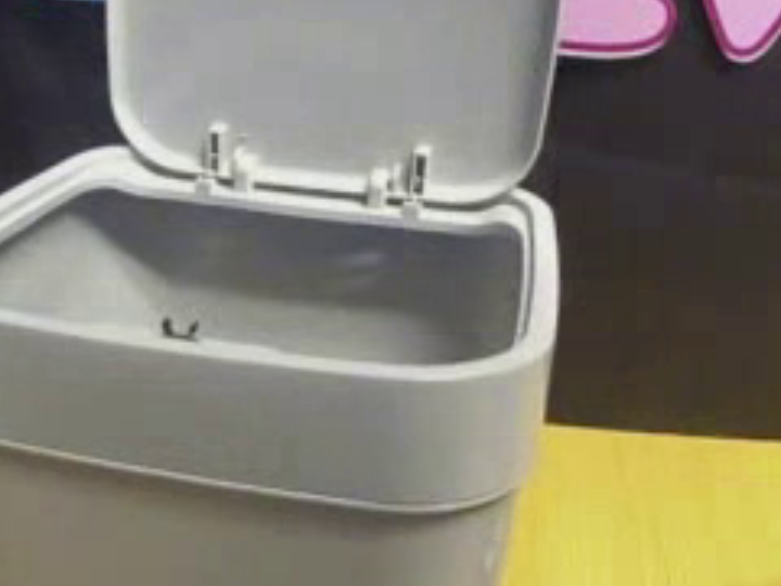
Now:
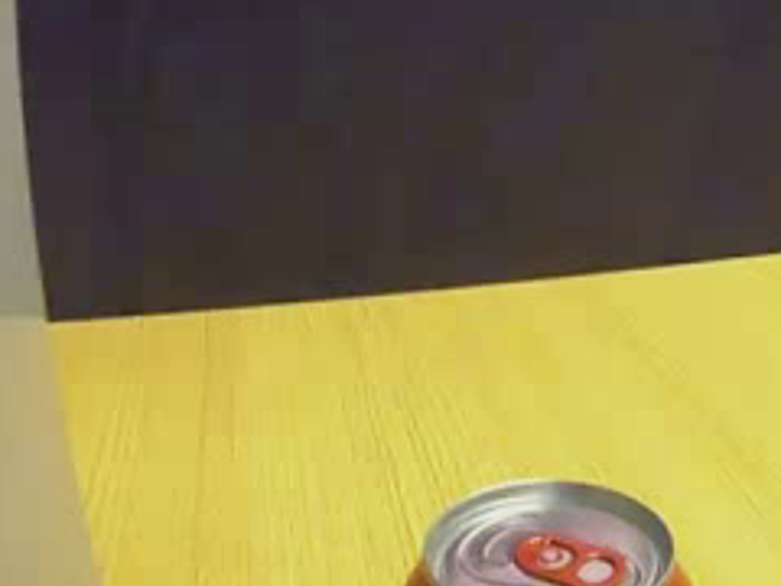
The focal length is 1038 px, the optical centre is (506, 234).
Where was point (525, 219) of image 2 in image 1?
[765, 401]
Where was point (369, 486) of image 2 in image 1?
[621, 583]
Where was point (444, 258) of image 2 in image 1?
[700, 419]
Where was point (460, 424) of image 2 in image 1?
[688, 550]
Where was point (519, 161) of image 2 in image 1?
[771, 361]
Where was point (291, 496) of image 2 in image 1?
[569, 581]
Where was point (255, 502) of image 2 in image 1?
[544, 582]
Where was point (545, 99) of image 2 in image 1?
out of view
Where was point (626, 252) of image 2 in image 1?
out of view
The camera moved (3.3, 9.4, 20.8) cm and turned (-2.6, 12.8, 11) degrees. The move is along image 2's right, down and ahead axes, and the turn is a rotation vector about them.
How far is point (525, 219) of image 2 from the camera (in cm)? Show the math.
Same point in image 1: (765, 401)
Lens distortion: too large to triangulate
Depth by eye ≈ 58.3 cm
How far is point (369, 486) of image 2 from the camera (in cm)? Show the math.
Same point in image 1: (621, 583)
Lens distortion: too large to triangulate
Depth by eye ≈ 41.1 cm
